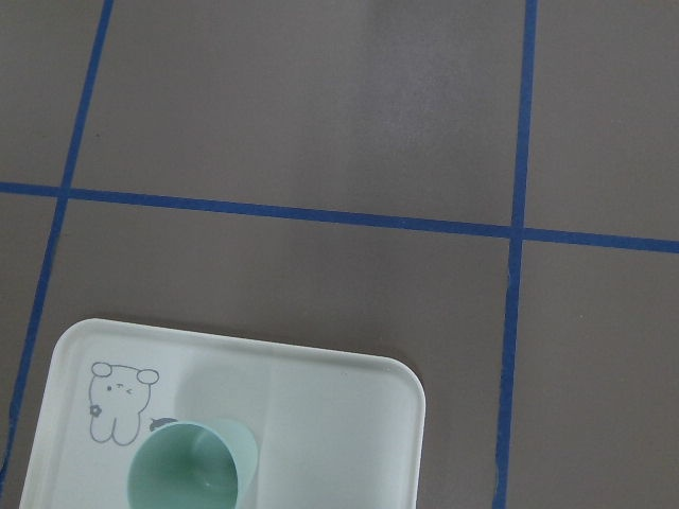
### Find the distance between the spot at pixel (613, 240) and the camera. Give it in millimetres. A rough figure will do.
397 millimetres.

### Straight-line distance, the spot at pixel (613, 240) to the spot at pixel (45, 445)? Give it in millimetres. A rough figure will do.
497 millimetres.

### the spot at pixel (656, 381) further than 180 millimetres from cam
(Y/N)
Y.

### Any idea how far the spot at pixel (16, 354) is from the spot at pixel (656, 381)? Give it in millimetres. A rough figure will do.
530 millimetres.

### What distance separates the spot at pixel (555, 249) from the spot at pixel (567, 392)? Give it in millimetres. A rough figure will do.
113 millimetres.

